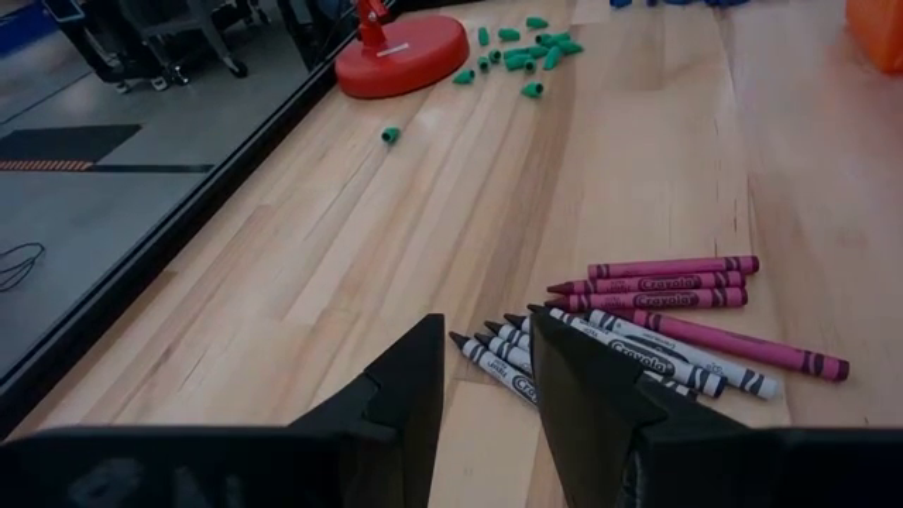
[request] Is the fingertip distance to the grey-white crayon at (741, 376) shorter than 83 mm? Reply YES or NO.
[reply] NO.
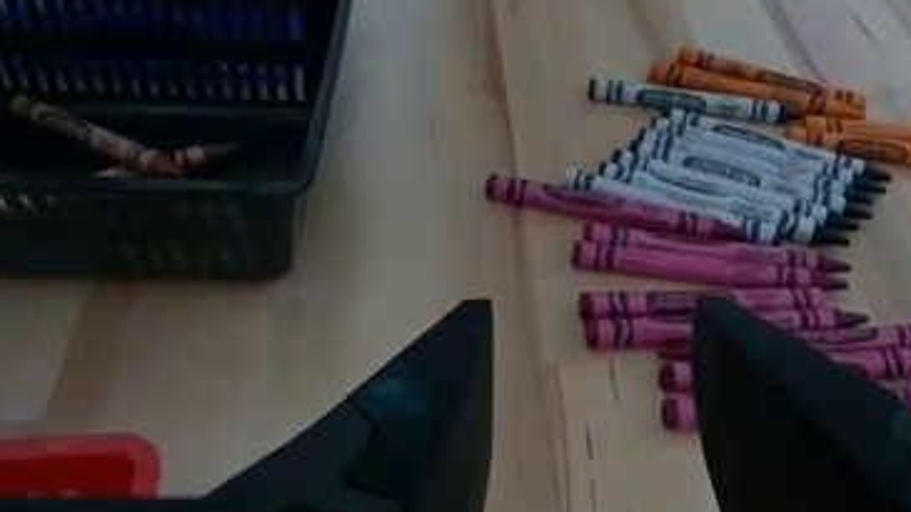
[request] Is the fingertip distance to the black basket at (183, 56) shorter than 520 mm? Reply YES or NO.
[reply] YES.
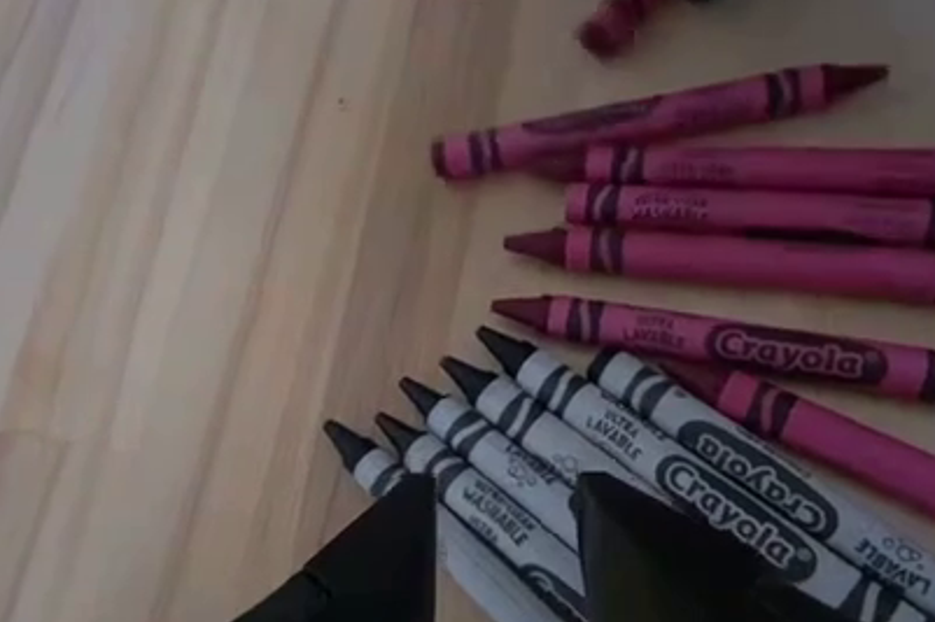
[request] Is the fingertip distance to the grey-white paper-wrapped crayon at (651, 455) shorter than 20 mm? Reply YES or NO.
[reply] NO.
